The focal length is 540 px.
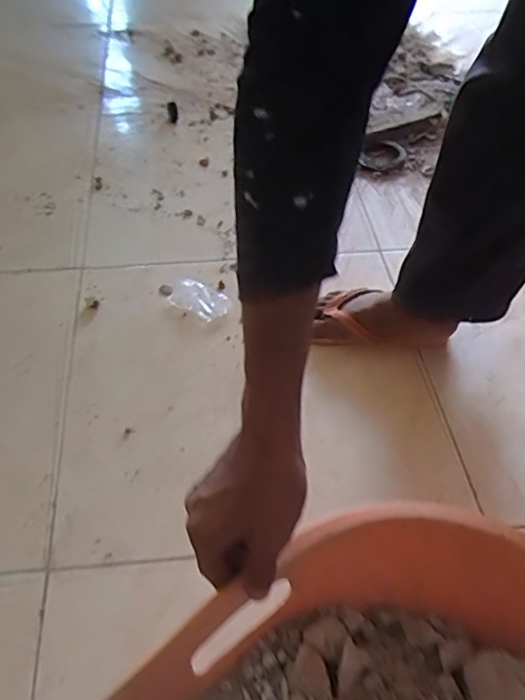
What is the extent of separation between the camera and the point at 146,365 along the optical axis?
29.31 inches

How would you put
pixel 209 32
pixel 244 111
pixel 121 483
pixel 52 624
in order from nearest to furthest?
pixel 244 111 → pixel 52 624 → pixel 121 483 → pixel 209 32

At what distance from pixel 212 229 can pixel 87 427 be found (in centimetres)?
44.9

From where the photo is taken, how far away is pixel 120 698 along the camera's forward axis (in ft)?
1.046

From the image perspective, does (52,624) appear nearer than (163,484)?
Yes

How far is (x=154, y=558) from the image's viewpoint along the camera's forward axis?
0.574 meters

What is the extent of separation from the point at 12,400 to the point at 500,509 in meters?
0.622

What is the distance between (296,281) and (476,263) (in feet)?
1.342

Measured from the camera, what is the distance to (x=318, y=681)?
367 millimetres

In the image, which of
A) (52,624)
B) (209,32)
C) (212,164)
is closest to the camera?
(52,624)

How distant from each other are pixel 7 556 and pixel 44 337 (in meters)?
0.313

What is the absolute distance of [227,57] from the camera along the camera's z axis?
57.02 inches

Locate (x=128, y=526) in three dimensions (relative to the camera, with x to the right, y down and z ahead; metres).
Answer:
(-0.153, 0.201, 0.596)

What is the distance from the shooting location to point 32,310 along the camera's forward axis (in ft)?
2.555

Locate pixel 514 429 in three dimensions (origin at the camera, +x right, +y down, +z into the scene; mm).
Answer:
(335, 107, 729)

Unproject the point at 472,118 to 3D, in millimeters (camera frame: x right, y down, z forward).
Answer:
(191, -209, 526)

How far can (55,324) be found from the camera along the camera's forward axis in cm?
77.2

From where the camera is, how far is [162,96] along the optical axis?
49.04 inches

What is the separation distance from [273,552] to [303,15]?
289 millimetres

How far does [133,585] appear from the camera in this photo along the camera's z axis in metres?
0.554

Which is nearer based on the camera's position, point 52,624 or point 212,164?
point 52,624

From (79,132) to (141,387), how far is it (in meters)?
0.682

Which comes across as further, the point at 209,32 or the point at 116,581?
the point at 209,32
